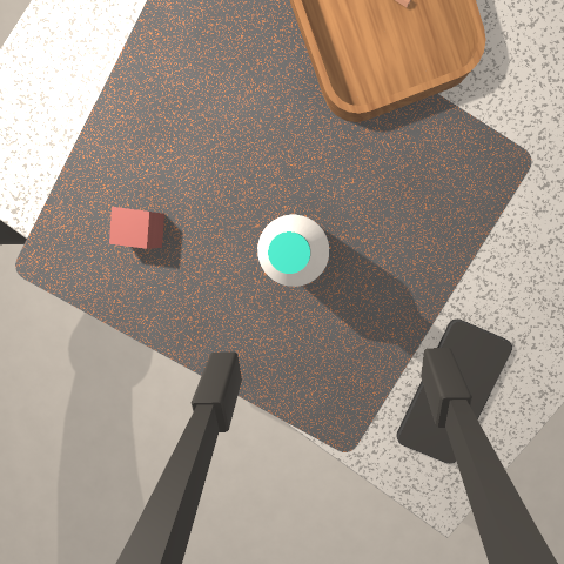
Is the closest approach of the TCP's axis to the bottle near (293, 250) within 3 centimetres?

No.

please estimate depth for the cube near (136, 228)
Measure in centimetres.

About 36.5 centimetres.

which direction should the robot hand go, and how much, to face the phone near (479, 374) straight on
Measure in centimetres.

Right by 15.9 centimetres and down by 21.4 centimetres.

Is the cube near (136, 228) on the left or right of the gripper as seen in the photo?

Left.

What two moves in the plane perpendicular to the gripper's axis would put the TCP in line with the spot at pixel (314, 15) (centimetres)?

Left by 1.2 centimetres and up by 11.2 centimetres.

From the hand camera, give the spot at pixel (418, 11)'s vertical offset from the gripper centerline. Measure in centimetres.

Up by 11.6 centimetres.

